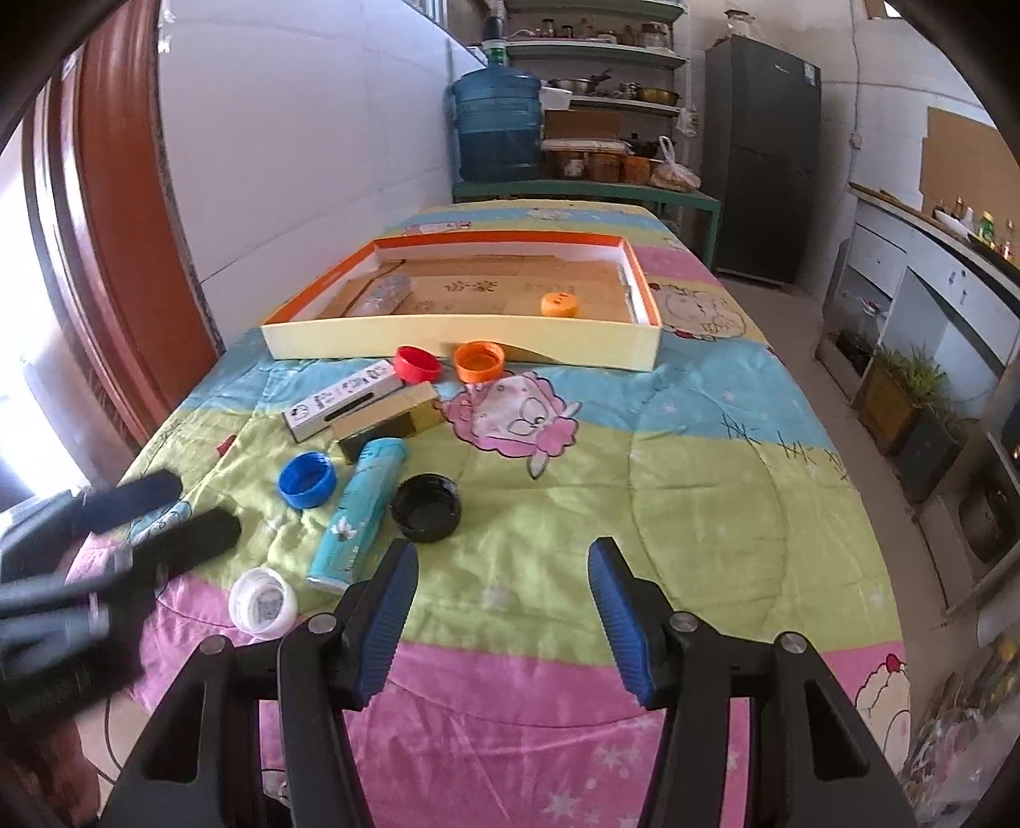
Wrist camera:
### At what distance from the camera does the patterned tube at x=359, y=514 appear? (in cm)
16.0 cm

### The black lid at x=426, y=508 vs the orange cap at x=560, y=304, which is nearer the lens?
the black lid

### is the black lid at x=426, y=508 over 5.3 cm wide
nope

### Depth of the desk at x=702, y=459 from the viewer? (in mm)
187 mm

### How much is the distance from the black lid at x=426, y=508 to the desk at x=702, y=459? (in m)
0.141 m

